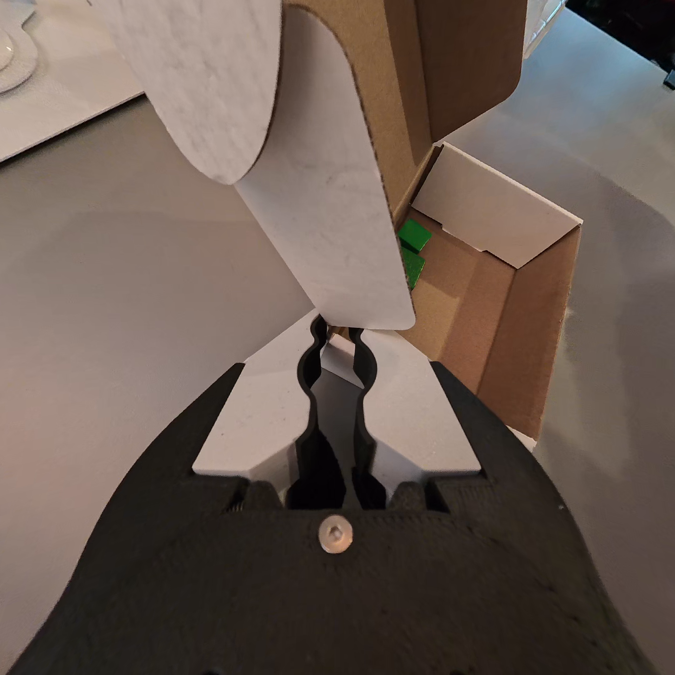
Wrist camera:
How much farther than the surface at x=361, y=303 is the surface at x=23, y=490 from the camera, in mm? Leave out the unit.
38
Depth ordering question: the grey worktop at x=128, y=292 in front of the surface at x=517, y=154 relative to the camera?
yes
Is the surface at x=171, y=351 more than 300 mm from where the picture was taken?
no
Estimate how far from the lens the surface at x=452, y=274 is. Give it in mm. Leave out the unit.
216
quick q: the surface at x=220, y=324 under 70 mm from the cam?
no
Estimate the distance between the camera and the surface at x=177, y=457. Give it in mm. Leave out the unit.
66
